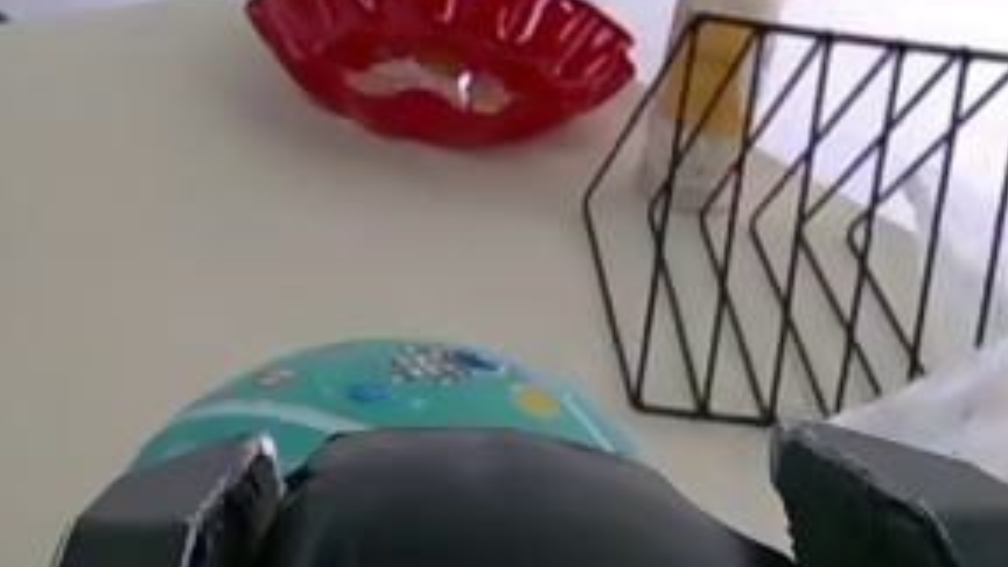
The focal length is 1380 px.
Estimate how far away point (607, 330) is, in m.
0.672
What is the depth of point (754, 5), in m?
0.717
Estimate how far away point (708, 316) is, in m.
0.689
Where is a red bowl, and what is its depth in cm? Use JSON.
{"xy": [449, 50], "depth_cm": 93.6}
